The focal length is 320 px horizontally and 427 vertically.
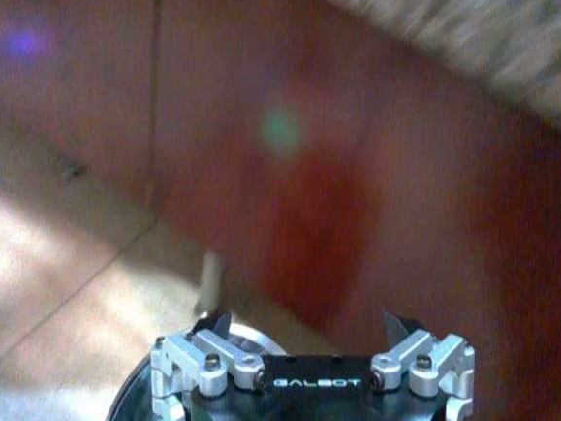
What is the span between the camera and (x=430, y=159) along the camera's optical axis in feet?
1.28

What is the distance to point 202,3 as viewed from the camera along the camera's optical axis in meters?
0.44

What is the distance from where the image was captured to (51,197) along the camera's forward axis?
82.8cm

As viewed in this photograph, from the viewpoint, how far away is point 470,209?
39.3 cm

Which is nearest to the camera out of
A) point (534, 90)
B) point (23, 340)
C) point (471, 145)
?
point (534, 90)

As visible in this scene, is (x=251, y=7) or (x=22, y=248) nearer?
(x=251, y=7)

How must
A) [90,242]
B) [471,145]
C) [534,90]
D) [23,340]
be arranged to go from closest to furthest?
[534,90] → [471,145] → [23,340] → [90,242]

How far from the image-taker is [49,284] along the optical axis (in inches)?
26.94

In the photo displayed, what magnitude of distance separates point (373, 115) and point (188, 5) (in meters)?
0.28

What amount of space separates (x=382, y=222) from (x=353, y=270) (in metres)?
0.08

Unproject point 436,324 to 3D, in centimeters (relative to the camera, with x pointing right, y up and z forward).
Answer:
(23.5, -12.9, 46.3)

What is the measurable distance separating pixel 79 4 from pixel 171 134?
0.21 metres

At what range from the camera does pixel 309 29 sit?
0.40 meters

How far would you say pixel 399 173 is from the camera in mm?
412

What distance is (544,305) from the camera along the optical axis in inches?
15.55

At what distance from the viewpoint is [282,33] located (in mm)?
410

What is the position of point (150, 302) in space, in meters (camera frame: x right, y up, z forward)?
(-0.296, -0.157, 0.725)

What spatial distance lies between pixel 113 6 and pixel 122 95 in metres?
0.10

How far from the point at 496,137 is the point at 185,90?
1.406 ft

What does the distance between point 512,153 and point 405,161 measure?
0.384ft

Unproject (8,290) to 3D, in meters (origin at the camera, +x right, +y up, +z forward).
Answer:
(-0.556, -0.123, 0.656)

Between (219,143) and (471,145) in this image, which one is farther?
(219,143)
